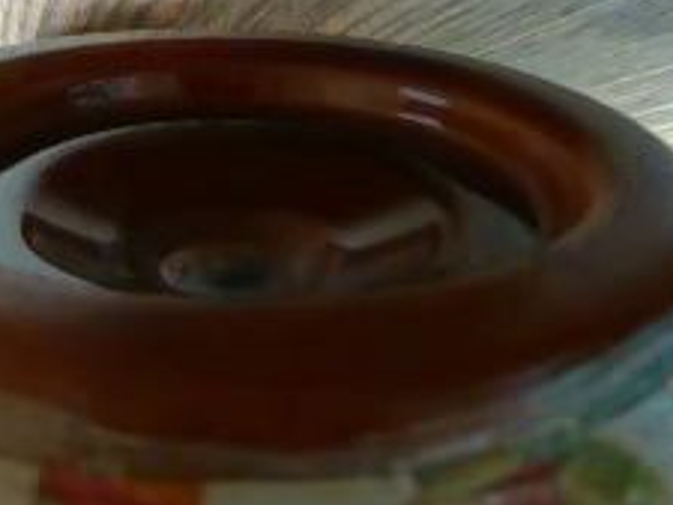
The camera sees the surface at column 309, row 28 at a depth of 11.9 centimeters.
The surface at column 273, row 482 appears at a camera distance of 5.2 centimeters.
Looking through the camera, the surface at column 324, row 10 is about 11.2 centimeters away.
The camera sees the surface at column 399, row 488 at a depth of 5.4 centimeters.
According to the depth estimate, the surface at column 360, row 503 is 5.3 centimeters from the camera.
